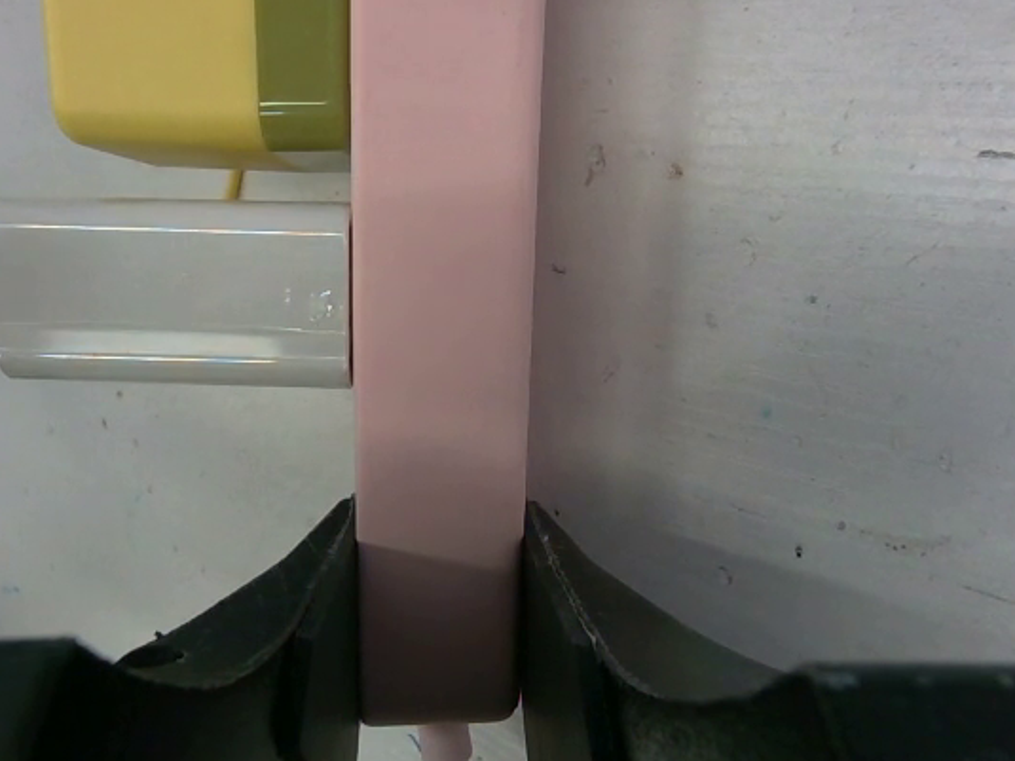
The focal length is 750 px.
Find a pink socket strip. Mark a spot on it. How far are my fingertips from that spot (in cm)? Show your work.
Where the fingertips would meet: pixel (442, 519), depth ≈ 14.9 cm
Pink socket strip: pixel (444, 33), depth ≈ 10.0 cm
Forward = object depth − fingertip depth = 10.0 − 14.9 = -4.9 cm
Right of the fingertips ≈ 0.1 cm
Down from the fingertips ≈ -7.1 cm
Straight-line distance = √(forward² + right² + down²) = √((-4.9)² + 0.1² + (-7.1)²) = 8.6 cm
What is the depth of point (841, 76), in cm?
10.9
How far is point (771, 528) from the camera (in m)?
0.125
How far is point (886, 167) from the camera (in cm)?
10.7
